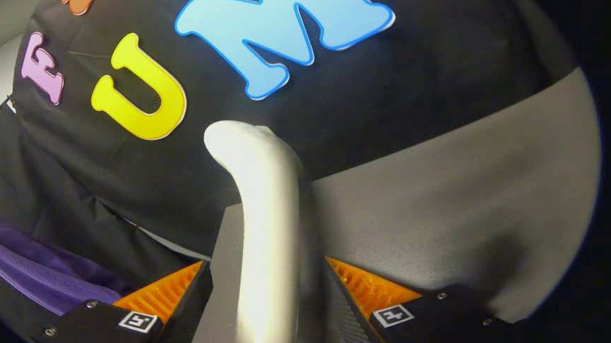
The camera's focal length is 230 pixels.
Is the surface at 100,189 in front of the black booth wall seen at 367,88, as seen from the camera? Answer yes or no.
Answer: No.
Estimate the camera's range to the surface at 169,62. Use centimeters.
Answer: Around 40.2 cm.
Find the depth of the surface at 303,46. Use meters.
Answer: Around 0.374 m.
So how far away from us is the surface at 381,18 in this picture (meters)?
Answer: Around 0.311 m.
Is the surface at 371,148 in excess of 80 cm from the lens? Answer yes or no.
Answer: No.
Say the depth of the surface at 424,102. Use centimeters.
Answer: Around 44.2 cm.
